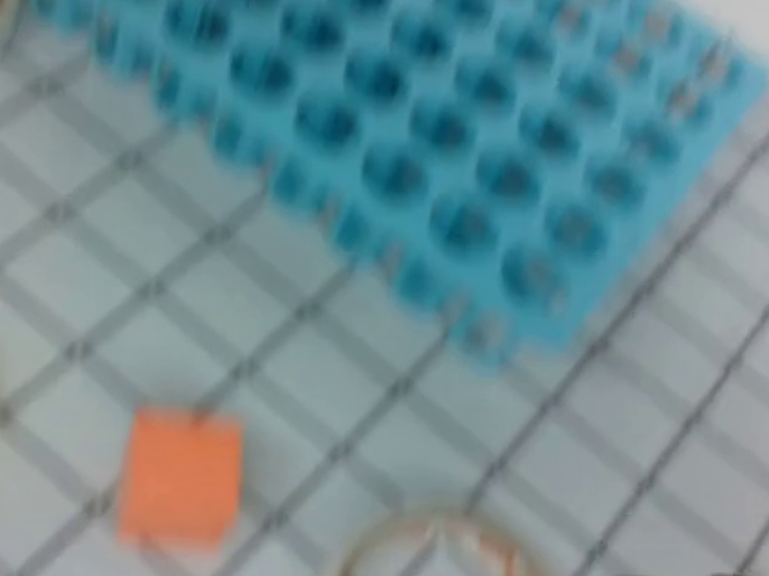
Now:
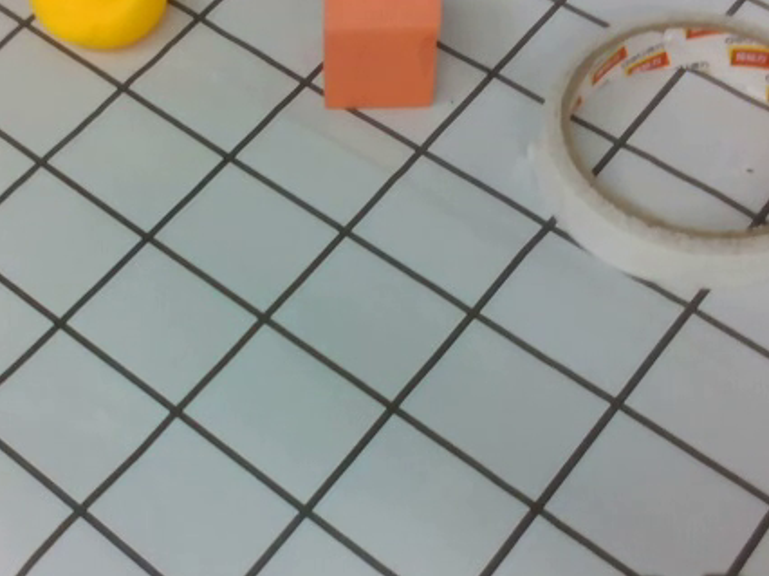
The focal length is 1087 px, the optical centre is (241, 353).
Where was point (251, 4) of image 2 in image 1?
[56, 407]
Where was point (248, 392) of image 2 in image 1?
out of view
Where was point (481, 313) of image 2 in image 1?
out of view
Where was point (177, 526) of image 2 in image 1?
out of view
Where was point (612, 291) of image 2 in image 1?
out of view
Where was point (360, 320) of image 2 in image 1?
out of view
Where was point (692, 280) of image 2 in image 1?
out of view
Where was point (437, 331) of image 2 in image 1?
out of view
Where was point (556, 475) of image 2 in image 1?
out of view
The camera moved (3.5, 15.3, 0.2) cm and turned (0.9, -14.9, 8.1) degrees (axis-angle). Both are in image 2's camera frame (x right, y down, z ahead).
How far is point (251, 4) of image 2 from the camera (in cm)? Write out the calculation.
In image 1: (56, 407)
Lens distortion: small
With the camera's turn undone = (56, 407) rotated by (-0.9, 14.9, -8.1) degrees = (350, 429)
Shift in y = 429 - 4 = 425 px
Pixels from centre = 429 - 353 = 76 px
Depth = (focal length * move down - pixels from centre * move ahead) / shift = (1087 * 15.3 - 76 * 0.2) / 425 = (16631.1 - 15.2) / 425 = 16615.9 / 425 = 39.1 cm
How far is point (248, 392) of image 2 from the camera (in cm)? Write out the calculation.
In image 1: out of view, so can't triangulate
Depth by eye: about 31.8 cm
